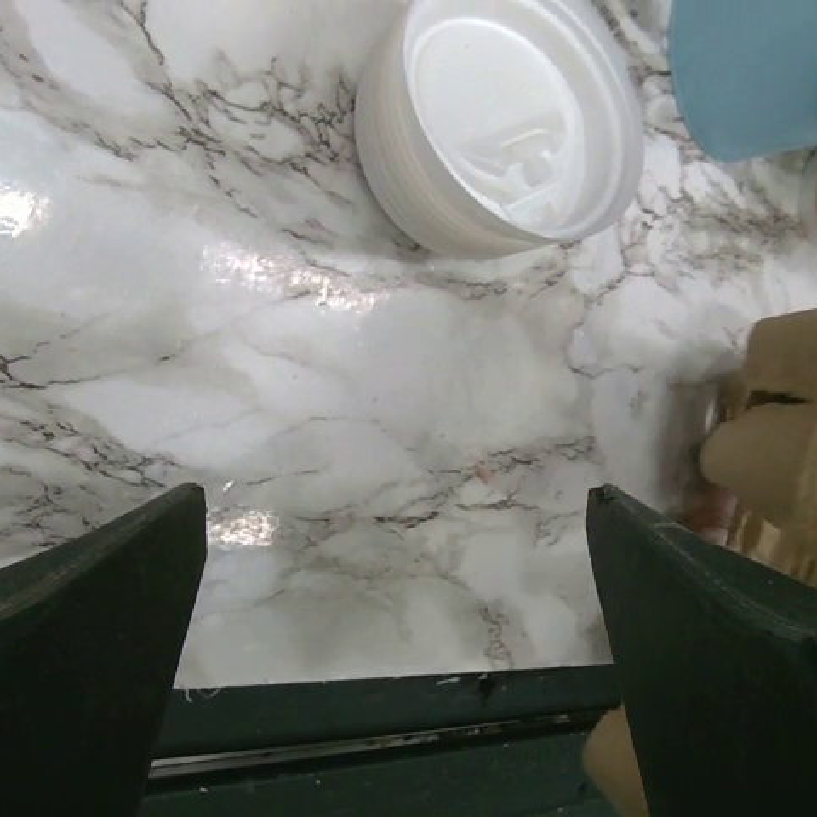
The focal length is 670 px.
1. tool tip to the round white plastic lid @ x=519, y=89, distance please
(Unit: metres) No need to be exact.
0.15 m
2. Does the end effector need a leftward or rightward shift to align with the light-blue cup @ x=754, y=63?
right
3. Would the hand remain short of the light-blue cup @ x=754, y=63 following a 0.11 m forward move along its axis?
yes
